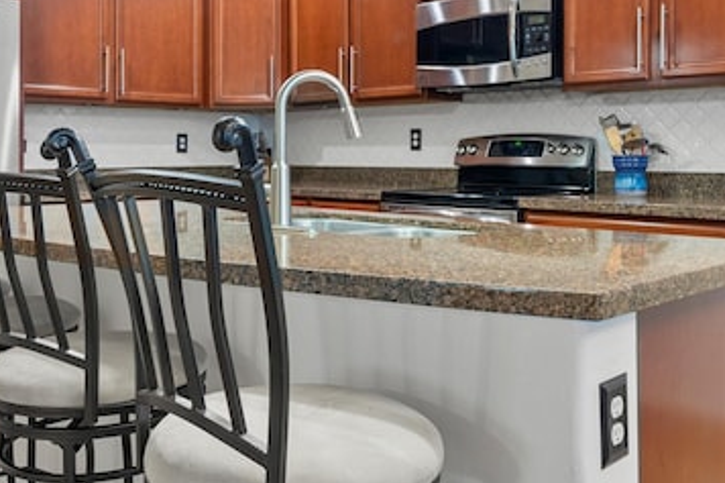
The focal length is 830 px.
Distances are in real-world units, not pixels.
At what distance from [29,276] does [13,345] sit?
1035 mm

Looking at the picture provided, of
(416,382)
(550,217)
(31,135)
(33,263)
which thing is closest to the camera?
(416,382)

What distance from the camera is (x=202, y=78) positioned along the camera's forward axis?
4743mm

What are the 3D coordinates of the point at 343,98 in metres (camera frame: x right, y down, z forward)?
(-0.05, -0.34, 1.97)

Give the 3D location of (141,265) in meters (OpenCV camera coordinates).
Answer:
(-0.30, 0.03, 1.13)

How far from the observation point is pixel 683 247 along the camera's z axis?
1667 mm

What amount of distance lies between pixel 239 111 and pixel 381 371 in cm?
407

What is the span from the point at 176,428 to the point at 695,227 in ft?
7.36

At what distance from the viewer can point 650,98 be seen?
3.65 meters

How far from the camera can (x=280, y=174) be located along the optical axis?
2.10 meters

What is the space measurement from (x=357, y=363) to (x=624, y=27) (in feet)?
7.90

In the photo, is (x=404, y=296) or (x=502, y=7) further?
(x=502, y=7)

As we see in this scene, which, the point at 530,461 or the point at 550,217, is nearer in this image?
the point at 530,461

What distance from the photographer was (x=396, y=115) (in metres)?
4.77

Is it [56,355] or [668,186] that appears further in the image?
[668,186]

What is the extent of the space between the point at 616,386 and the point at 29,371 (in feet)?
3.28

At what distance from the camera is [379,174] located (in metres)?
4.90

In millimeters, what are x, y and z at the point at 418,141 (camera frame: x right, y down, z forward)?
(314, -565, 4664)

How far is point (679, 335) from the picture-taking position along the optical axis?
1.45 meters

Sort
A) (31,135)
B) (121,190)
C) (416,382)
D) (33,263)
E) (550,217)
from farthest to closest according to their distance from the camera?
(31,135) → (550,217) → (33,263) → (416,382) → (121,190)

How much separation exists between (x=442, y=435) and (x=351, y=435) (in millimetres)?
287

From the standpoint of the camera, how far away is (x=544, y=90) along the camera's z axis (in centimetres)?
402

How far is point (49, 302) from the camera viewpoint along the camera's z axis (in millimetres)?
1452
